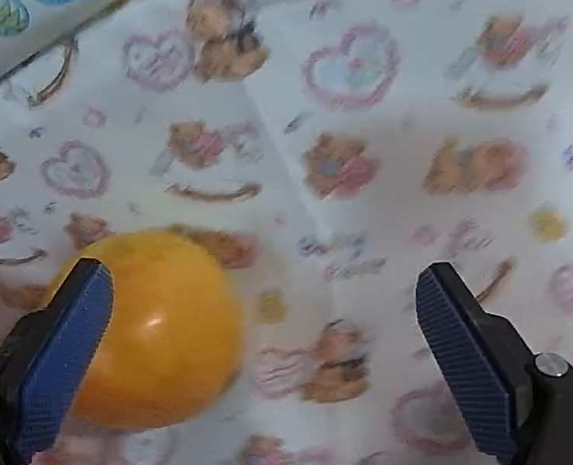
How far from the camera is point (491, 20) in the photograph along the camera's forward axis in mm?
149

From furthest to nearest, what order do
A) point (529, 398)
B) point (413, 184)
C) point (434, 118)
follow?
point (413, 184)
point (434, 118)
point (529, 398)

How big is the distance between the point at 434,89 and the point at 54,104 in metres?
0.154

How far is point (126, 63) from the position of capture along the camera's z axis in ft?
0.527

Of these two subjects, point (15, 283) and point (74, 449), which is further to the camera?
point (15, 283)

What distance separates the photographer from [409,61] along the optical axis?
0.162m

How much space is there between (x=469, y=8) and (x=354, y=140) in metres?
0.070

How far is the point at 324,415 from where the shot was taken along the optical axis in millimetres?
180

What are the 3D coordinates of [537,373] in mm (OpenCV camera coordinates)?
(46, 28, 77)

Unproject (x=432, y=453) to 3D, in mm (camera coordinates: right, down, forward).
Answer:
(53, 82, 153)

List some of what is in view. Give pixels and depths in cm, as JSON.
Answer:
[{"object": "round yellow fruit", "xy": [162, 334], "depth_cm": 16.1}]

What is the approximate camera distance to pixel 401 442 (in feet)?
0.528

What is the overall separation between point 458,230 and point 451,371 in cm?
11.7

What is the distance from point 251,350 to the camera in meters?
0.213

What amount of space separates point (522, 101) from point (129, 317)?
0.175m

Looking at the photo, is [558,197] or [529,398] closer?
[529,398]

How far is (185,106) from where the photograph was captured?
177mm

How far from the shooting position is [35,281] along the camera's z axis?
0.840ft
